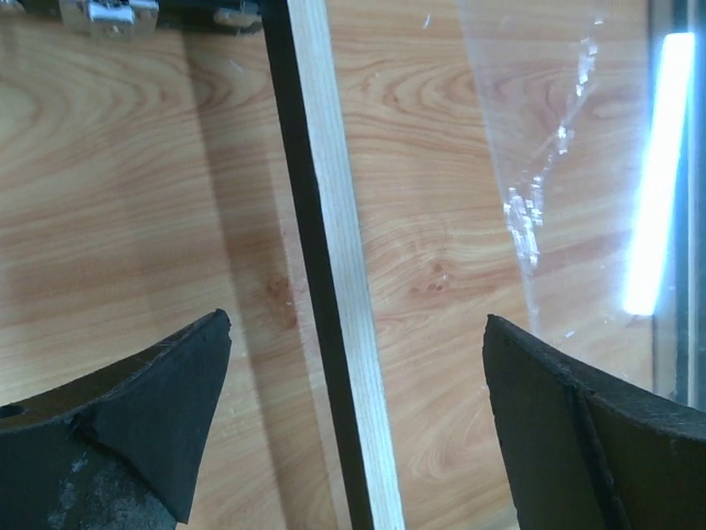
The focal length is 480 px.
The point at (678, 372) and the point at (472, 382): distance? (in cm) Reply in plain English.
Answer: That's roughly 21.5 centimeters.
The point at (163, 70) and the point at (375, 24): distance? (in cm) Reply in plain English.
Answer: That's roughly 10.4 centimeters.
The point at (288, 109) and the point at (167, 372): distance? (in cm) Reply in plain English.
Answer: That's roughly 10.4 centimeters.
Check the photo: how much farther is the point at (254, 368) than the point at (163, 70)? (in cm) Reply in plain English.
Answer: 3.1 centimeters farther.
